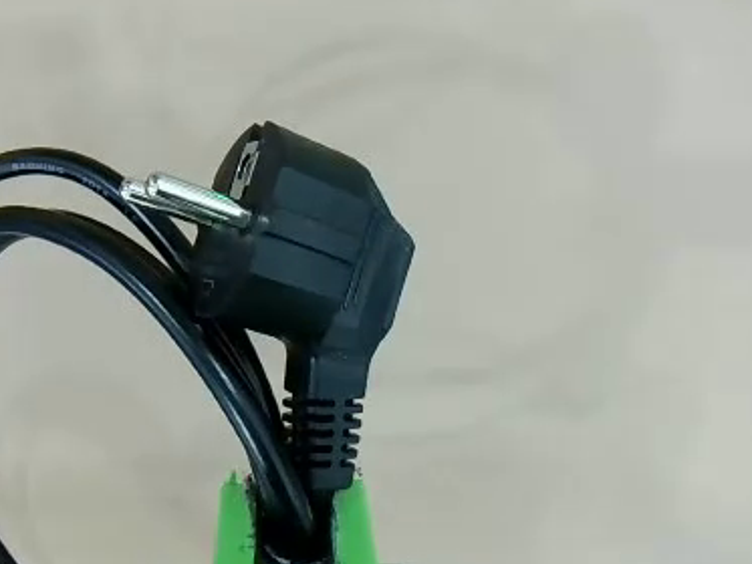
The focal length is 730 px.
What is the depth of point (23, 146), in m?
0.286
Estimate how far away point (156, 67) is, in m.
0.272
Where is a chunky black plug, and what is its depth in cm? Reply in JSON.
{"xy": [305, 268], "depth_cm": 12.2}
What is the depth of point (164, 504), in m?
0.342
